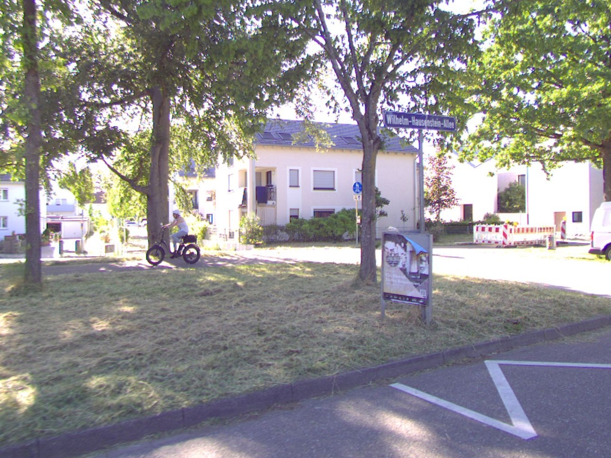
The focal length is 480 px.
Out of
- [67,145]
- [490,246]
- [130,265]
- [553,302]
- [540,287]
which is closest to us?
[553,302]

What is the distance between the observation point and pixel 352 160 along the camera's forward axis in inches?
1498

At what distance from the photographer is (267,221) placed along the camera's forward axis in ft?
115

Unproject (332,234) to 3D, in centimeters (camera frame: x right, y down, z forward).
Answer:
(181, 32, 3376)

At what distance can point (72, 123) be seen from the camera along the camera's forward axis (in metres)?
18.2

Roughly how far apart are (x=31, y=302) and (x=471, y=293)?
23.4 ft

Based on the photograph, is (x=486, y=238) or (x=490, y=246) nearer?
(x=490, y=246)

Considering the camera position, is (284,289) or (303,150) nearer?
(284,289)

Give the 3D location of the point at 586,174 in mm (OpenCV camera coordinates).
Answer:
(25708, -4914, 46683)

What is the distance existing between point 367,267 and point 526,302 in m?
2.63

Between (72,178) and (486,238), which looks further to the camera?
(486,238)

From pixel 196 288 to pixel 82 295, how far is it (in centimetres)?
190

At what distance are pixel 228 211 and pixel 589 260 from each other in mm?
28115

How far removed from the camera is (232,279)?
32.8 feet

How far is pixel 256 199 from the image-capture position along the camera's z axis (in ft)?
114

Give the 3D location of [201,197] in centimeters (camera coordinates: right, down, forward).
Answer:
(-1308, -383, 5938)

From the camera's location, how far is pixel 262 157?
114 feet

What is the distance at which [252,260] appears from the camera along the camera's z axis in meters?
15.7

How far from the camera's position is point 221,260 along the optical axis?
51.3 feet

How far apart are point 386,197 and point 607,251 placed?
63.5 ft

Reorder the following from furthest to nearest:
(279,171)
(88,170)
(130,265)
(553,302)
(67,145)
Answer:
(279,171) > (88,170) > (67,145) > (130,265) > (553,302)

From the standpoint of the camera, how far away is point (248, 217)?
32182mm

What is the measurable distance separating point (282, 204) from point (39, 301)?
28.6 m
